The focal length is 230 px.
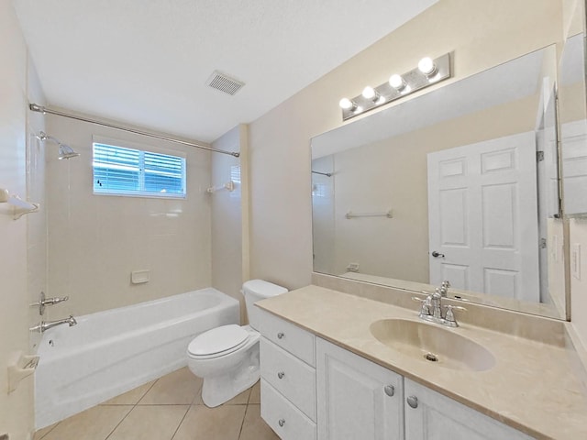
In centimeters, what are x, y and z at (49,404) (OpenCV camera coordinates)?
(-159, 121, 149)

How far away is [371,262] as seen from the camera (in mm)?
1429

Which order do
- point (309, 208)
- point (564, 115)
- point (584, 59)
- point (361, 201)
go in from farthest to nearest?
1. point (309, 208)
2. point (361, 201)
3. point (564, 115)
4. point (584, 59)

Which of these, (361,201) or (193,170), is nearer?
(361,201)

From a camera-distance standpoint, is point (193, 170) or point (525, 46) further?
point (193, 170)

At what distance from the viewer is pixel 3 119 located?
932mm

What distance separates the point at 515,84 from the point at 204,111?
2.20m

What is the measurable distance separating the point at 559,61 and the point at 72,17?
85.2 inches

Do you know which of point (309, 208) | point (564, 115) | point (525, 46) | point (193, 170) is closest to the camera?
point (564, 115)

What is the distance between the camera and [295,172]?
189 cm

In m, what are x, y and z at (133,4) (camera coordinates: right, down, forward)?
(-0.77, -1.04, 1.10)

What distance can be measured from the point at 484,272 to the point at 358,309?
0.60 metres

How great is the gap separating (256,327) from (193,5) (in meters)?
2.16

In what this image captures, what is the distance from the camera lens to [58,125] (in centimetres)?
206

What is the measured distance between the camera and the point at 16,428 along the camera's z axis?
0.98m

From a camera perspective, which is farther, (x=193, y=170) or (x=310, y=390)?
(x=193, y=170)

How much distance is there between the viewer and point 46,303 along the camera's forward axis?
1.65 metres

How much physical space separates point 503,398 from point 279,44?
5.94 ft

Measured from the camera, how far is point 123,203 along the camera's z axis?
94.8 inches

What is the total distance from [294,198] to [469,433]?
1.56m

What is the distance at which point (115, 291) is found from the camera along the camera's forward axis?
2.32m

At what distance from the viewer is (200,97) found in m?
1.92

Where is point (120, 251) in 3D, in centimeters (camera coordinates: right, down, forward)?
(-180, 33, 237)
